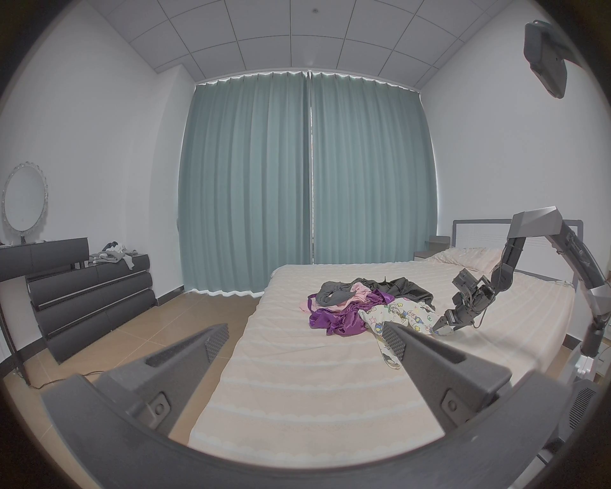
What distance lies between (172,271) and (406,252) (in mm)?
2830

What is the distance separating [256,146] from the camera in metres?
1.671

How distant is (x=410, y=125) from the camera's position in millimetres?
1698

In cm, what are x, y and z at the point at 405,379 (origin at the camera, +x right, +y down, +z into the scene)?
(22.6, 30.3, 26.7)

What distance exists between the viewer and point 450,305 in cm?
55.7

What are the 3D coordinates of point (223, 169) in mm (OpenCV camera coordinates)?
(-936, -855, 1686)

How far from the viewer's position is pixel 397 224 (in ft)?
5.983

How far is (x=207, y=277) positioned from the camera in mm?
1812

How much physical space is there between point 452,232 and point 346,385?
86.09 inches

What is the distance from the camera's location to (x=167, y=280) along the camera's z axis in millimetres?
1501

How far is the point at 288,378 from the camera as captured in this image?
1.024 feet

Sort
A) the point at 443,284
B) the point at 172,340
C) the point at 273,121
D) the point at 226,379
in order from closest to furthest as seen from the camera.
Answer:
the point at 226,379, the point at 443,284, the point at 172,340, the point at 273,121

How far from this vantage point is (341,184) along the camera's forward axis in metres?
1.750

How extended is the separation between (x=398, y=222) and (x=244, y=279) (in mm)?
1959

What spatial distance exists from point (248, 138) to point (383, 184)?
1.662m

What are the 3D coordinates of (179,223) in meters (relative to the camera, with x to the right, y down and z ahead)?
(-1.532, -0.255, 1.710)

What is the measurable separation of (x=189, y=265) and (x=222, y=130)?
1711 mm

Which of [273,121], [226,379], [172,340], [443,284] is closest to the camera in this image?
[226,379]

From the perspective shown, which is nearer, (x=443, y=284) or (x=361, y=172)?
(x=443, y=284)

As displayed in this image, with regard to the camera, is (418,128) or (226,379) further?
(418,128)

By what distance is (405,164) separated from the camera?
5.750 feet

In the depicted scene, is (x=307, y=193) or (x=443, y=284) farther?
(x=307, y=193)

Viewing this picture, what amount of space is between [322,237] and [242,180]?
109.7cm
